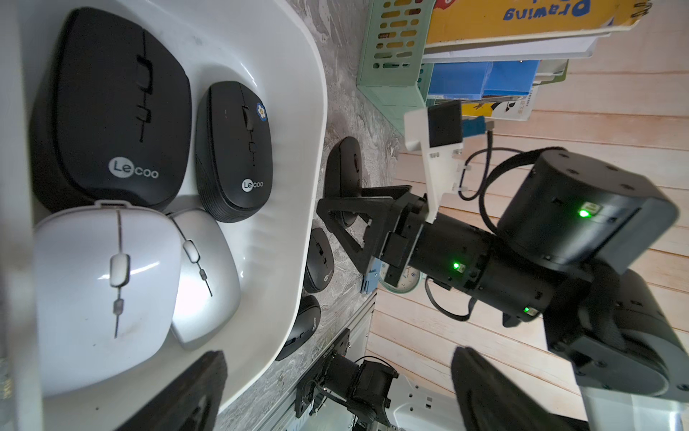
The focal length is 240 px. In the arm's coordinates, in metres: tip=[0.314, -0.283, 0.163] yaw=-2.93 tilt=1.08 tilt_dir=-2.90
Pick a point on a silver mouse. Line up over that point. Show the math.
Silver mouse: pixel (208, 276)
Where the gripper would land: (179, 275)
Error right in the picture ≈ 0.024 m
Error up in the picture ≈ -0.023 m
Picture right, in the arm's axes = (cos(yaw), sin(yaw)) = (cos(-2.93), sin(-2.93)) = (-0.978, -0.210)
Picture up, in the arm's axes = (-sin(yaw), cos(yaw)) = (0.210, -0.978)
Move = error right × picture right + error up × picture up = 0.024 × (-0.978, -0.210) + (-0.023) × (0.210, -0.978) = (-0.028, 0.017) m
Target = tip + move = (0.314, -0.283) + (-0.028, 0.017) = (0.286, -0.266) m
Distance to move = √((-0.028)² + 0.017²) = 0.033 m
Already lined up (within 0.02 m)? 0.033 ≥ 0.02, so no
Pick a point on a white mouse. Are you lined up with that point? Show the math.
White mouse: pixel (101, 283)
Where the gripper would land: (179, 275)
Error right in the picture ≈ -0.033 m
Error up in the picture ≈ 0.019 m (as if seen from straight overhead; perspective puts the point's pixel below the landing spot)
Picture right, in the arm's axes = (cos(yaw), sin(yaw)) = (cos(-2.93), sin(-2.93)) = (-0.978, -0.210)
Picture up, in the arm's axes = (-sin(yaw), cos(yaw)) = (0.210, -0.978)
Move = error right × picture right + error up × picture up = -0.033 × (-0.978, -0.210) + 0.019 × (0.210, -0.978) = (0.036, -0.012) m
Target = tip + move = (0.314, -0.283) + (0.036, -0.012) = (0.350, -0.295) m
Distance to move = √(0.036² + (-0.012)²) = 0.038 m
Lined up (within 0.02 m)? 0.038 ≥ 0.02, so no
